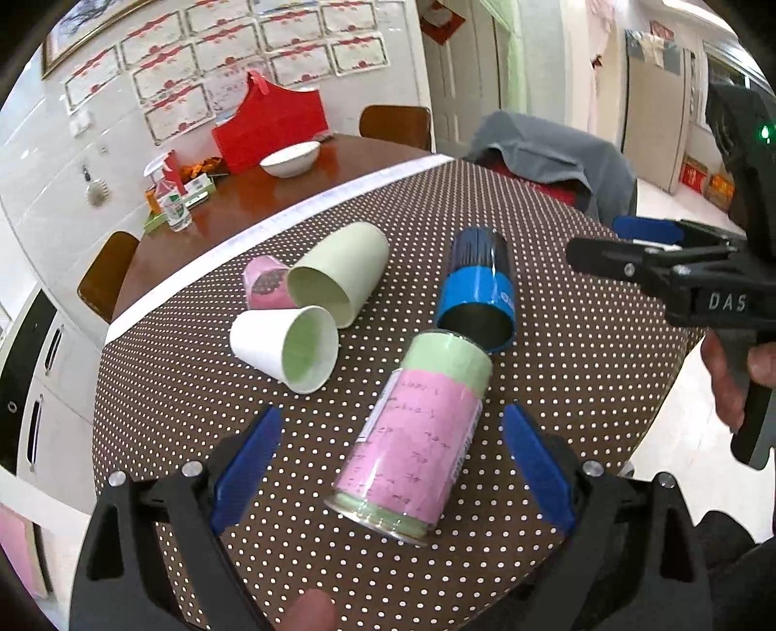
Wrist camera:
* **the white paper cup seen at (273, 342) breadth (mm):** 63
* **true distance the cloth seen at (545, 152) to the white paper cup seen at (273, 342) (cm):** 76.2
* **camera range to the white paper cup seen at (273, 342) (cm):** 22.0
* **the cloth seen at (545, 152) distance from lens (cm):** 59.1
